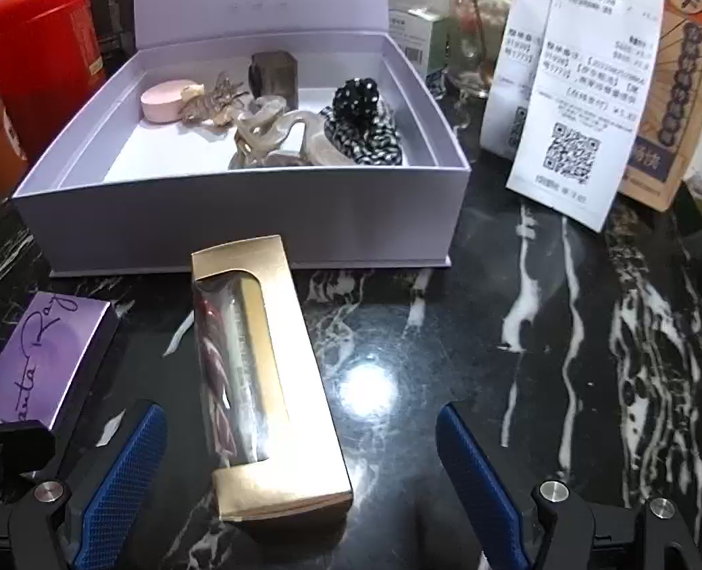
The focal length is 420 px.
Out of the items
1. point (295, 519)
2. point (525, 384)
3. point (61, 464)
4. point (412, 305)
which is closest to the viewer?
point (295, 519)

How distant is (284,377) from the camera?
0.118m

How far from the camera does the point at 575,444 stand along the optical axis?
0.151 metres

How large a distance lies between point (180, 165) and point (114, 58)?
17.3 cm

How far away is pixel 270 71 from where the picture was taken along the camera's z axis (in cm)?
27.8

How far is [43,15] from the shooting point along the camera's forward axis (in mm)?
186

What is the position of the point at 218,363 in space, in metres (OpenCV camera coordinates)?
(-0.041, 0.025, 0.124)

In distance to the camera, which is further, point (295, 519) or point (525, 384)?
point (525, 384)

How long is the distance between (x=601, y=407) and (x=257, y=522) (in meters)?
0.157

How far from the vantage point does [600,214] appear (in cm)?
22.9

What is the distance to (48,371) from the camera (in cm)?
13.9

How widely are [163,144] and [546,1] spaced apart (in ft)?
0.968

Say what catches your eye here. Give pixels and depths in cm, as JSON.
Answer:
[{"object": "red canister", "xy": [40, 53], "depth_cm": 20.2}, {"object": "round pink case", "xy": [165, 100], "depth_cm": 28.6}, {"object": "open lilac gift box", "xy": [242, 215], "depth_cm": 17.7}, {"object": "dark cube", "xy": [273, 76], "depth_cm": 28.0}, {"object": "long gold box", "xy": [273, 377], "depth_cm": 11.8}, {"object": "golden hair clip", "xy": [212, 103], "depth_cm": 28.2}]

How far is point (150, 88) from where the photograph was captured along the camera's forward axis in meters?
0.302

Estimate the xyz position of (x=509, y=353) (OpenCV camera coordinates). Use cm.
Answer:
(7.4, 3.1, 18.0)

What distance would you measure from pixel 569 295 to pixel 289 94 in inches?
9.48

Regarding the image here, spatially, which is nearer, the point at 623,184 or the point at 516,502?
the point at 516,502

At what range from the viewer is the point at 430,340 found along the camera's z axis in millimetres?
183
